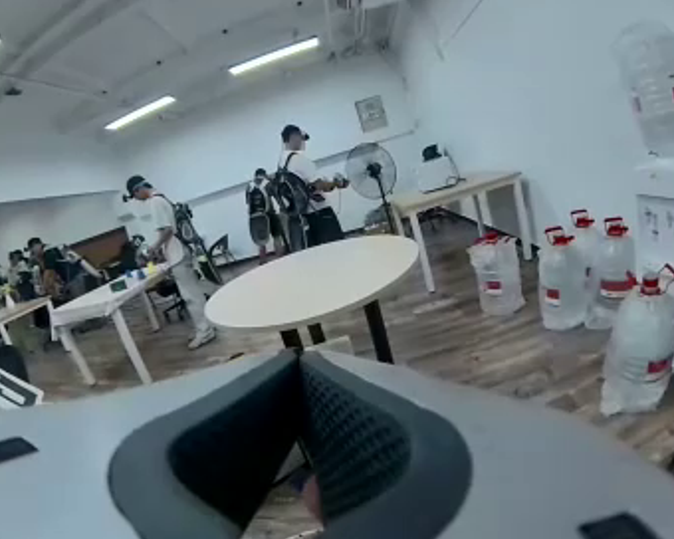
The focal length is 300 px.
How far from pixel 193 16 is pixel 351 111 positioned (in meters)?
3.403

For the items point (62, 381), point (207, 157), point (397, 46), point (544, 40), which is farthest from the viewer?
point (207, 157)

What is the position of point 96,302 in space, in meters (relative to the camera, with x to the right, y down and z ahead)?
(-2.001, 0.368, 2.065)

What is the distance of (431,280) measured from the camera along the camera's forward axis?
2765 mm

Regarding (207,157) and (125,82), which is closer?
(125,82)

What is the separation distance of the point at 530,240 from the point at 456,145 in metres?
1.806

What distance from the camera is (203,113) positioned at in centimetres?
517.7

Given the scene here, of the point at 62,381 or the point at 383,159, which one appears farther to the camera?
the point at 383,159

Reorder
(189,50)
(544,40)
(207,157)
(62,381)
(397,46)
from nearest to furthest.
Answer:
(544,40)
(62,381)
(189,50)
(397,46)
(207,157)

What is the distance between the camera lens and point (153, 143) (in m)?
5.325

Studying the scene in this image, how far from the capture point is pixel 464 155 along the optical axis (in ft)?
12.156

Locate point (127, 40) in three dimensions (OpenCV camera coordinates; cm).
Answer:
(-278.7, -300.0, 261.6)

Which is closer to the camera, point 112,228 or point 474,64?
point 474,64

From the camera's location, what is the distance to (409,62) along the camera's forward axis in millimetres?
4328

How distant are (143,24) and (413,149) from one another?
5.118m

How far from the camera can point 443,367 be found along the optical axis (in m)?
1.774

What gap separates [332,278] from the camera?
4.214 feet

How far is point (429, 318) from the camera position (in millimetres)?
2372

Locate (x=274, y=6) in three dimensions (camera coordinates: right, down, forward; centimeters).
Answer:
(-78.9, -368.5, 311.1)

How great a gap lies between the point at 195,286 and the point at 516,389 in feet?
9.069

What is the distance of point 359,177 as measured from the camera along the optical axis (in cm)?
453.2

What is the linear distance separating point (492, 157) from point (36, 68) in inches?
223.23

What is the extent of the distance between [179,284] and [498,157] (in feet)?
11.792
